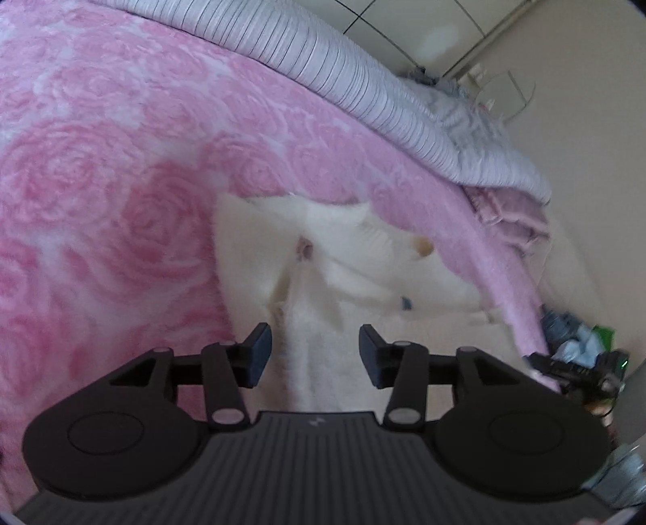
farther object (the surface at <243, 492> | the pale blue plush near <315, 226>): not in this picture
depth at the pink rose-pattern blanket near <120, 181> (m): 0.185
